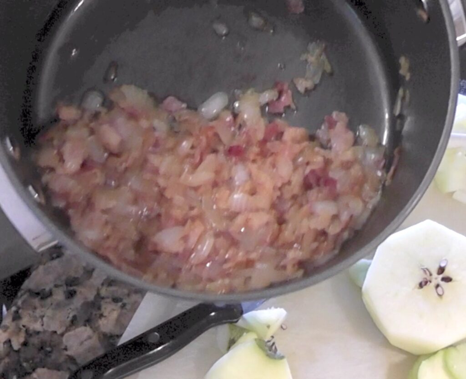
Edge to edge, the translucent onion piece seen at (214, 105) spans 0.4 inches.
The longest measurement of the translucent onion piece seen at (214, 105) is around 0.7 inches.
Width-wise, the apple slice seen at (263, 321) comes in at 0.7 inches.
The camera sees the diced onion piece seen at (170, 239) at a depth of 16.8 inches.
